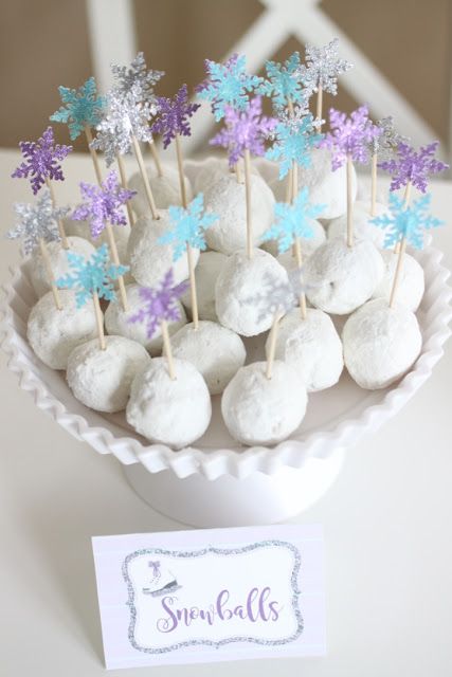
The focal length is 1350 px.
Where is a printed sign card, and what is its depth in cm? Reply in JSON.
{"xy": [212, 596], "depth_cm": 68.7}
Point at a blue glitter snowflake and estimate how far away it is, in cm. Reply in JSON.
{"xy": [91, 275], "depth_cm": 67.2}
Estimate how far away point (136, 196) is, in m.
0.81
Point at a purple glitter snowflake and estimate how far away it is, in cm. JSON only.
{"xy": [245, 131], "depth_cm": 65.4}
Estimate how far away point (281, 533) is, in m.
0.68
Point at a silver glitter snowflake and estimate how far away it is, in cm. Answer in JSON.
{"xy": [123, 123], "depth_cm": 71.1}
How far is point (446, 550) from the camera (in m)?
0.75
